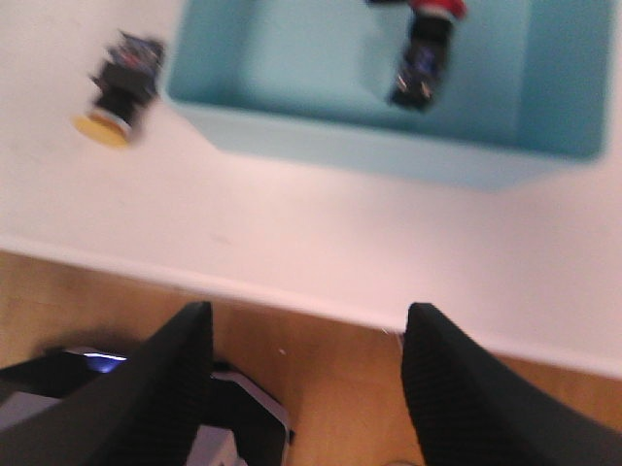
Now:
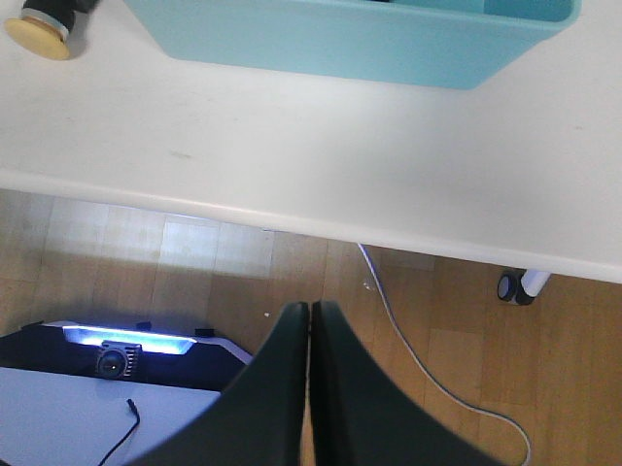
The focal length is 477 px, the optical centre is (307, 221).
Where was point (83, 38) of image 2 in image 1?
[141, 131]
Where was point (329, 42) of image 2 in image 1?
[364, 155]
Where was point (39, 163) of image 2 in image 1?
[92, 241]
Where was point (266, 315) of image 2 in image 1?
[282, 352]
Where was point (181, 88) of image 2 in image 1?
[224, 177]
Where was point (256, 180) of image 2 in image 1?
[287, 265]
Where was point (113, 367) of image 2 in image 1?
hidden
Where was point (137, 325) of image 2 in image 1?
hidden
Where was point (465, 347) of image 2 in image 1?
hidden
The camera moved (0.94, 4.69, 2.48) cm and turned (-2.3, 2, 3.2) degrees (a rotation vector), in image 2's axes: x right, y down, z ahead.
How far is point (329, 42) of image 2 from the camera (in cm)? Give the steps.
In image 1: (364, 155)
Lens distortion: small
With the camera's turn undone = (364, 155) rotated by (2.3, -2, -3.2) degrees = (343, 133)
Parallax in y = 133 − 42 = 91 px
Pixels from centre = 133 − 221 = -88 px
Depth = (focal length × move down − pixels from centre × move ahead) / parallax = (477 × 4.69 − (-88) × 2.48) / 91 = (2237.13 − (-218.24)) / 91 = 2455.37 / 91 = 27.0 cm
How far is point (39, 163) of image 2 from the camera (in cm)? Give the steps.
In image 1: (92, 241)
Lens distortion: small
With the camera's turn undone = (92, 241) rotated by (2.3, -2, -3.2) degrees = (73, 235)
Parallax in y = 235 − 163 = 72 px
Pixels from centre = 235 − 221 = 14 px
Depth = (focal length × move down − pixels from centre × move ahead) / parallax = (477 × 4.69 − 14 × 2.48) / 72 = (2237.13 − 34.72) / 72 = 2202.41 / 72 = 30.6 cm
